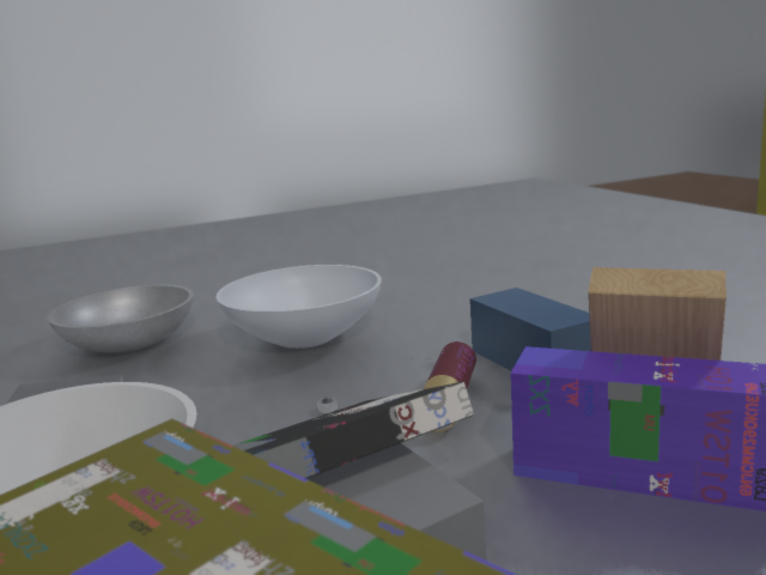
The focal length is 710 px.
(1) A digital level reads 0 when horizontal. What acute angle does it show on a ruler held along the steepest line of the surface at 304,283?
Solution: 56°.
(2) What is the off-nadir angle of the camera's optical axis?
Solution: 74°.
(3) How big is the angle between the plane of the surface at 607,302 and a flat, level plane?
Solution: 69°.
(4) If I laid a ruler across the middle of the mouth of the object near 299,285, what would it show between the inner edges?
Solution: 0.107m.
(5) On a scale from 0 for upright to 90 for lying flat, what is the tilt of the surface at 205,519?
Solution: 90°.
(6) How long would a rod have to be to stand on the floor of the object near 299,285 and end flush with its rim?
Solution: 0.034m.
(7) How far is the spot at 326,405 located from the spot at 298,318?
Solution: 0.075m.
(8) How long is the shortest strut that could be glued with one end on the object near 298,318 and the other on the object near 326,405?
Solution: 0.065m.
